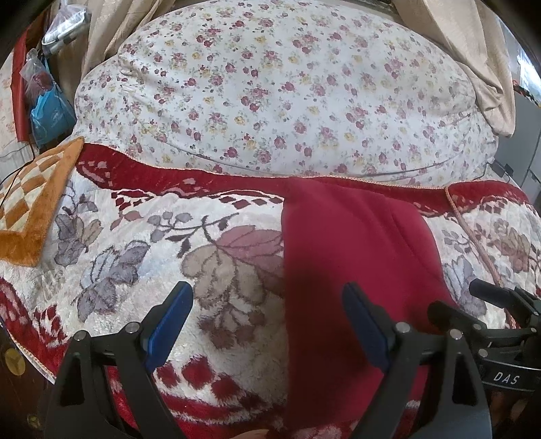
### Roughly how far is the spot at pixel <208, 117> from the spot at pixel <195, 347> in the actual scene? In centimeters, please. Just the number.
46.5

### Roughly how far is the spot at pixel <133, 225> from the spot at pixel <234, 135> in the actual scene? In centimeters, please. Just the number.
29.1

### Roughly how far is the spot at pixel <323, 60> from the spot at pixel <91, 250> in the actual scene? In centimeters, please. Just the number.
63.7

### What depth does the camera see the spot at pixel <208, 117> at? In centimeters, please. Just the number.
43.1

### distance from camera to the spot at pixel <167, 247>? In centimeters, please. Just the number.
26.0

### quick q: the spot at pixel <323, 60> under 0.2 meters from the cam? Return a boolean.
false

